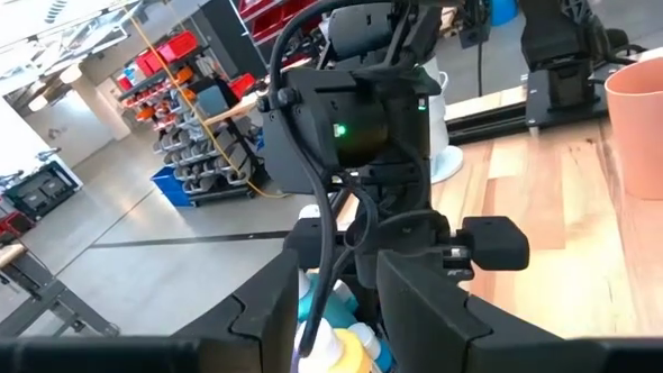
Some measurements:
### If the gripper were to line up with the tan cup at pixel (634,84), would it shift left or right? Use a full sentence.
To line up with the tan cup at pixel (634,84), the gripper must shift right.

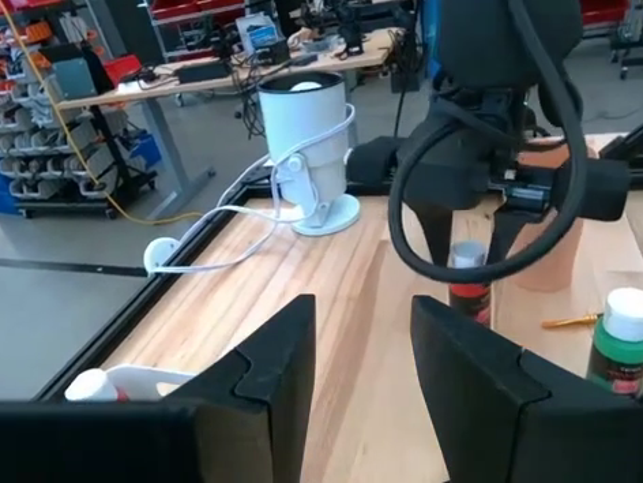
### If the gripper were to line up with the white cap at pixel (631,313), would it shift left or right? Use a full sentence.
To line up with the white cap at pixel (631,313), the gripper must shift right.

